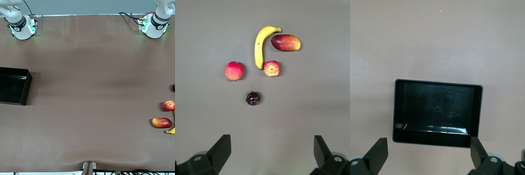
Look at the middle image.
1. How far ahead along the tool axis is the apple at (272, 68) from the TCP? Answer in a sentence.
Along where the gripper points, the separation between its tips and the apple at (272, 68) is 16.4 inches.
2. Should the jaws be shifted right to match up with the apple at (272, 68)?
No
